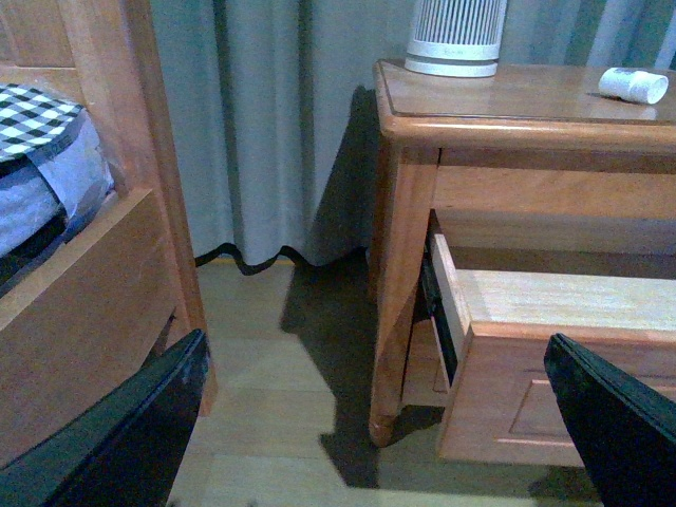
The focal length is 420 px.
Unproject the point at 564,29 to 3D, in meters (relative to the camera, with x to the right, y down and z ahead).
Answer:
(0.404, -0.410, 0.743)

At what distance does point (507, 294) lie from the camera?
0.420 meters

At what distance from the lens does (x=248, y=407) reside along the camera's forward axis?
2.248 ft

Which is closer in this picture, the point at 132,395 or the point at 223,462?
the point at 132,395

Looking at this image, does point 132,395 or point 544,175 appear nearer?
point 132,395

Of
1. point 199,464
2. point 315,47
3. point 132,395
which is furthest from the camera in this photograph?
point 315,47

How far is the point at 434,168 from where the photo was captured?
39.6cm

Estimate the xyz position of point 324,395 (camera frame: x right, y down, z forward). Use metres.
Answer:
(-0.022, 0.229, 0.710)

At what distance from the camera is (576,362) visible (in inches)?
3.47

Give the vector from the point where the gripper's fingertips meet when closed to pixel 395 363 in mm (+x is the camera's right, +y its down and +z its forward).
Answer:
(65, 111, 433)

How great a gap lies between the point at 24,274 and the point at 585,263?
1.748 ft

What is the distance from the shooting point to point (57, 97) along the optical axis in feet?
1.327

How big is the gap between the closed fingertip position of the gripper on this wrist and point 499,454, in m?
0.255

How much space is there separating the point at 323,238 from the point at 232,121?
31.7 centimetres

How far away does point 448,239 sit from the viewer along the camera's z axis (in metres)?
0.471

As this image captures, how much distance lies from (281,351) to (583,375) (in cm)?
74.0

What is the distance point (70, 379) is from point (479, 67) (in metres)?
0.597

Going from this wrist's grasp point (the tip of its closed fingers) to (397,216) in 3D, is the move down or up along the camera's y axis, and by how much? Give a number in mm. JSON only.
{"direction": "up", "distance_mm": 65}

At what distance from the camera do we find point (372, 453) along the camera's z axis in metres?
0.621

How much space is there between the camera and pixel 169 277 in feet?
1.727

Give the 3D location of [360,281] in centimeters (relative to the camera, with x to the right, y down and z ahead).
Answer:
(5.4, 5.2, 99.8)

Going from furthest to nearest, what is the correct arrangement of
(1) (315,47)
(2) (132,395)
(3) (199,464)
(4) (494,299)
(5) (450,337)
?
(1) (315,47), (3) (199,464), (4) (494,299), (5) (450,337), (2) (132,395)

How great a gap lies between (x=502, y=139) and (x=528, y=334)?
7.63 inches

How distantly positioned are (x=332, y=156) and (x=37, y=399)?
678mm

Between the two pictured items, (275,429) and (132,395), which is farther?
(275,429)

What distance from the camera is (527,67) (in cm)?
70.8

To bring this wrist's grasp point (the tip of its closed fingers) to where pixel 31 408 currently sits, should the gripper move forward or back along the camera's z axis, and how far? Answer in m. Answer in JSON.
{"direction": "forward", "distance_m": 0.186}
